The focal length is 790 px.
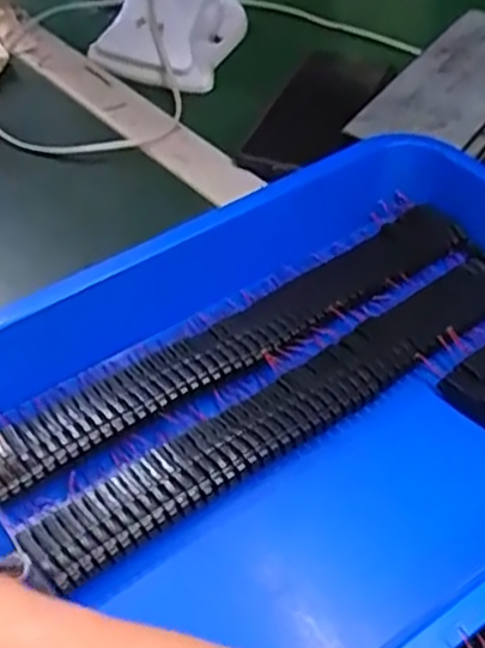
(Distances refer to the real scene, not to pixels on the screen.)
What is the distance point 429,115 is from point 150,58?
22.9 centimetres

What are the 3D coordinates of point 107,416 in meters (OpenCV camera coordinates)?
(-0.067, 0.046, 0.391)

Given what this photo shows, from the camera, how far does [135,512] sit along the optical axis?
0.354 metres

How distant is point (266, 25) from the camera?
2.451 ft

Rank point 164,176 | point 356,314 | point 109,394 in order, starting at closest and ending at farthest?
1. point 109,394
2. point 356,314
3. point 164,176

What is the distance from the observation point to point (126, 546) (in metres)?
0.343

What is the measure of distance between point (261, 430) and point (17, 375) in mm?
132

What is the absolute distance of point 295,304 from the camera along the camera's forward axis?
0.447 metres

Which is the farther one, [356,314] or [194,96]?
[194,96]

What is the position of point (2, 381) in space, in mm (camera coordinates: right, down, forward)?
(-123, 30, 408)

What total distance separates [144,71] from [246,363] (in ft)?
1.081

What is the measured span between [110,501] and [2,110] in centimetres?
37.5

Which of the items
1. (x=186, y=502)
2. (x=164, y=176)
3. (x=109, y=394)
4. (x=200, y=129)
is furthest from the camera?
(x=200, y=129)

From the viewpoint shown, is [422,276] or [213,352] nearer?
[213,352]

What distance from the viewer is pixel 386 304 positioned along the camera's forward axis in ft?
1.486

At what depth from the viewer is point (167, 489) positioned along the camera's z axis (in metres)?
0.362

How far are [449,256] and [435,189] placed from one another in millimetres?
46

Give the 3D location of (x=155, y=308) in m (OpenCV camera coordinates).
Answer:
(-0.049, -0.008, 0.448)

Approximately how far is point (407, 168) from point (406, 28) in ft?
1.866

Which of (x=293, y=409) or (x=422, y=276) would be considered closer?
(x=293, y=409)

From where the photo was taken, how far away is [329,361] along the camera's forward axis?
414 millimetres

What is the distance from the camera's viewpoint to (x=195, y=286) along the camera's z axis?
1.507 ft

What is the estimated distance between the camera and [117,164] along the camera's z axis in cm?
56.6
